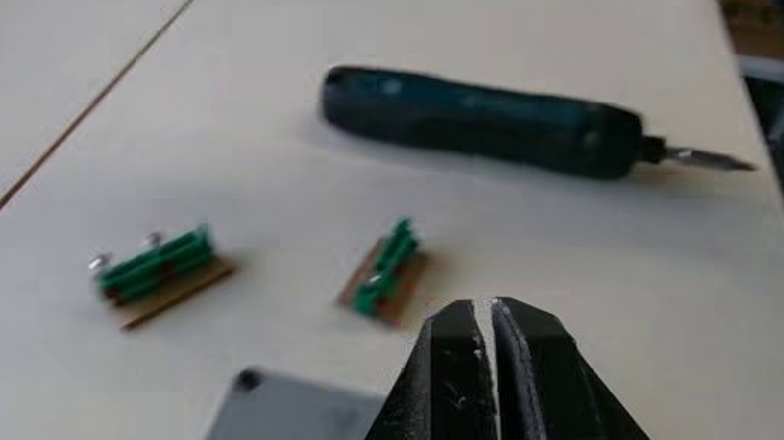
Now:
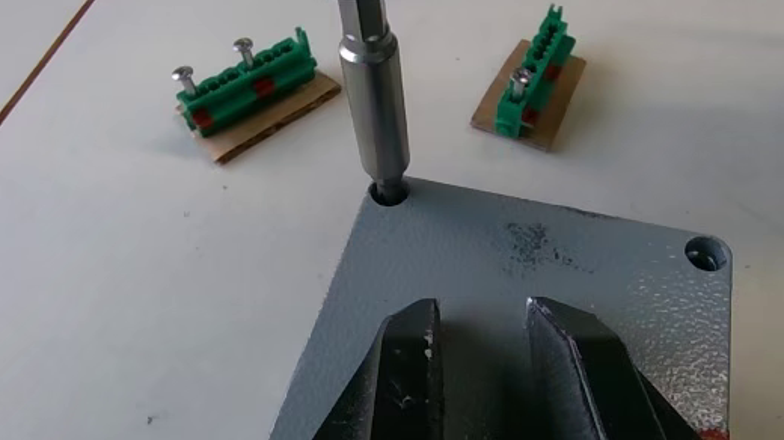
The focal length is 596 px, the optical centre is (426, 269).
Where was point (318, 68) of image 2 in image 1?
[214, 254]
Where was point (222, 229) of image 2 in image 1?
[123, 387]
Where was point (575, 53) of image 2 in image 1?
[418, 252]
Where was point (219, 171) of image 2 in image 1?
[127, 335]
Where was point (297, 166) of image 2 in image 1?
[192, 334]
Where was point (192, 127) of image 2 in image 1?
[107, 297]
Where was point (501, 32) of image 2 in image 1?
[365, 229]
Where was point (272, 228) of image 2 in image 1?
[165, 386]
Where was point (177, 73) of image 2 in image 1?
[97, 258]
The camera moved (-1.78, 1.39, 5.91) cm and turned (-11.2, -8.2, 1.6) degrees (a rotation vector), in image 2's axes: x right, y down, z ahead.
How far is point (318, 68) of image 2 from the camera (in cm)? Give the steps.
In image 1: (214, 254)
Lens distortion: small
Without the rotation = (214, 254) rotated by (11.2, 8.2, -1.6) degrees = (301, 143)
Shift in y = 143 − 68 = 75 px
Pixels from centre = 143 − 269 = -126 px
Depth = (focal length × move down − pixels from centre × move ahead) ÷ shift = (596 × 1.39 − (-126) × 5.91) ÷ 75 = (828.44 − (-744.66)) ÷ 75 = 1573.1 ÷ 75 = 21.0 cm
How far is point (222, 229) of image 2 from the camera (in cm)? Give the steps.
In image 1: (123, 387)
Lens distortion: small
Without the rotation = (123, 387) rotated by (11.2, 8.2, -1.6) degrees = (230, 272)
Shift in y = 272 − 229 = 43 px
Pixels from centre = 272 − 269 = 3 px
Depth = (focal length × move down − pixels from centre × move ahead) ÷ shift = (596 × 1.39 − 3 × 5.91) ÷ 43 = (828.44 − 17.73) ÷ 43 = 810.71 ÷ 43 = 18.9 cm
